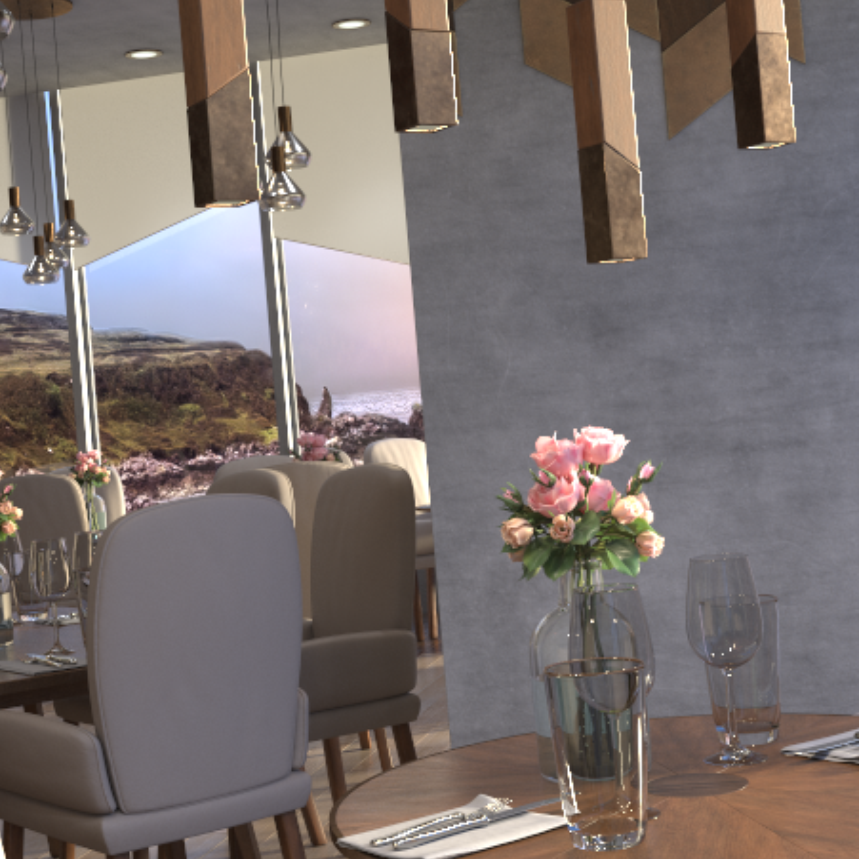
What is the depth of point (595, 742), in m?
1.647
